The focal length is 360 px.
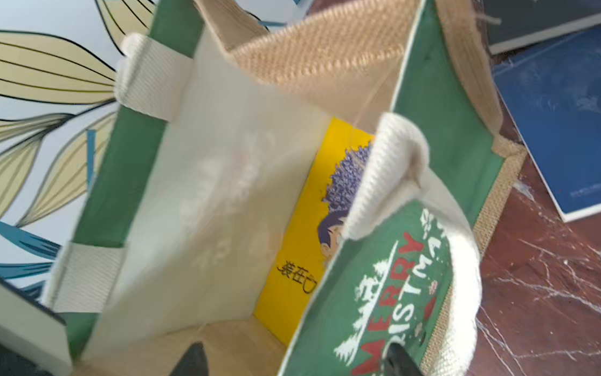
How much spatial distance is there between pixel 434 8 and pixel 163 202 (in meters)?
0.19

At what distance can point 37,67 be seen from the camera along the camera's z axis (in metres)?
0.34

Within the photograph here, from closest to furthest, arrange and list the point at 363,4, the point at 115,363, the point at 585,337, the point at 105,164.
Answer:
the point at 363,4 → the point at 105,164 → the point at 115,363 → the point at 585,337

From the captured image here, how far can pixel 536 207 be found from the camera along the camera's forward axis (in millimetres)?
289

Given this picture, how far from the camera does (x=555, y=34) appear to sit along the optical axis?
28.4cm

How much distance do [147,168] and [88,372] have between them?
0.391 feet

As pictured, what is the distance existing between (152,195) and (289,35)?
0.14 meters

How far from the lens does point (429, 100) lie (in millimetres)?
145

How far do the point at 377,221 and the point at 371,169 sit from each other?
0.02 m

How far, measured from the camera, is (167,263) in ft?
0.85

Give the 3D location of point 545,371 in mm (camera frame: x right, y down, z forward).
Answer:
(174, 120, 275)

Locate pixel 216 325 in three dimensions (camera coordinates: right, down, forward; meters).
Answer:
(-0.075, 0.113, 0.335)

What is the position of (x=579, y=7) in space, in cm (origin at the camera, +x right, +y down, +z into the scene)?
(21.3, -12.9, 27.2)

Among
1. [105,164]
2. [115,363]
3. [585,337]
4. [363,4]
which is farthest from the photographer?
[585,337]

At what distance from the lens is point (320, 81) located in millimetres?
173

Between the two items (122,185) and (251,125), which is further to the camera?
(251,125)

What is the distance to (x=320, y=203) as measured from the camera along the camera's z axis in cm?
35.7

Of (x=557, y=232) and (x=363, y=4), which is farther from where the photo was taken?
(x=557, y=232)

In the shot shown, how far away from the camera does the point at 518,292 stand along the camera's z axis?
0.29m

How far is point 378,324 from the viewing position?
0.643ft

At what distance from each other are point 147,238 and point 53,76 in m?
0.23

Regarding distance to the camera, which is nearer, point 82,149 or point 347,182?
point 347,182
